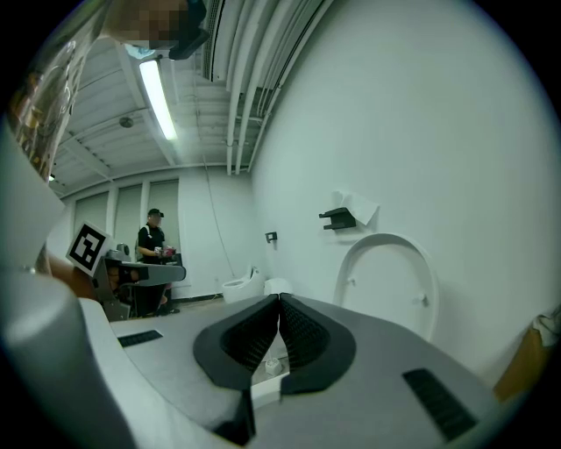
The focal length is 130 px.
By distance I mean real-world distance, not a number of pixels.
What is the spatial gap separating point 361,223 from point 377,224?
8.5cm

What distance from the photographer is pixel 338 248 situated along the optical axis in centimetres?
72.9

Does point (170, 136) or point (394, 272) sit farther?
point (170, 136)

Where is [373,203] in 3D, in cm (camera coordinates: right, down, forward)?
(40.4, -9.6, 50.1)

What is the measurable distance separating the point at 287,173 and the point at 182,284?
2771 mm

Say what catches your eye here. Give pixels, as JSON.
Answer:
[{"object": "person", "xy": [153, 254]}]

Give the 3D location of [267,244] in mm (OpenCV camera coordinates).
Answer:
(-206, 290, 2086)

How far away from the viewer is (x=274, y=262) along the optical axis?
6.039 ft

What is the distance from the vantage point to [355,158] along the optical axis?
558 millimetres

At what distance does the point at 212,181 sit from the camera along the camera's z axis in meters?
2.622

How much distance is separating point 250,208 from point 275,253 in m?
1.370

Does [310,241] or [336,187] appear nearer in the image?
[336,187]

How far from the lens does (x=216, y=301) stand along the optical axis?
2.245 m

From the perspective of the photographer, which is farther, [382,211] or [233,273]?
[233,273]

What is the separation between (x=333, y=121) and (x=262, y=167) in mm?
1537

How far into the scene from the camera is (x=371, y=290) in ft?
1.192

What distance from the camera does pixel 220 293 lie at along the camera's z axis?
2355 millimetres

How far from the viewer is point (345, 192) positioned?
2.111ft
